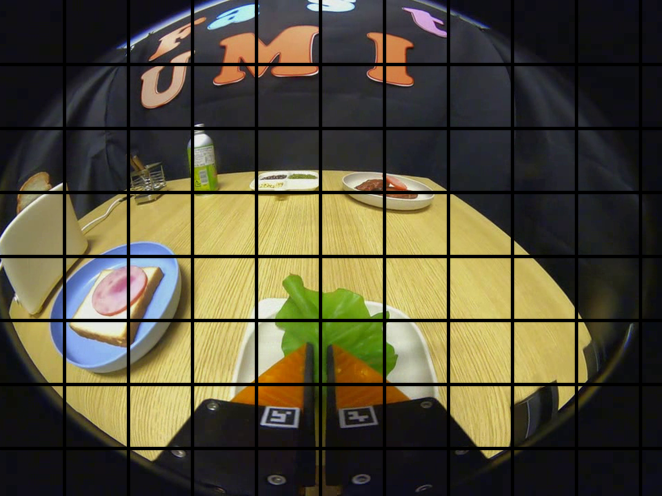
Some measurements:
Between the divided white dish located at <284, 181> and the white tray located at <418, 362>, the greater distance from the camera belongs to the divided white dish.
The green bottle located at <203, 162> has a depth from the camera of 43.6cm.
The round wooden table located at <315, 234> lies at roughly 32.6cm from the camera.
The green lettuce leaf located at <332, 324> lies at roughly 16.0cm from the camera.
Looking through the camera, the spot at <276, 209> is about 41.2cm away.
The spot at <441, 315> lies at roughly 19.0cm from the camera.
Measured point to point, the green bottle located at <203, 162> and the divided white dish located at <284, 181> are 21.0cm apart.
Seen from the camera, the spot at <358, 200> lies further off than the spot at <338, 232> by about 11.1cm.
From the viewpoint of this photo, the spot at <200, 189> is 47.6cm away.
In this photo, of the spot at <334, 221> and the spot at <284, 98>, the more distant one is the spot at <284, 98>.
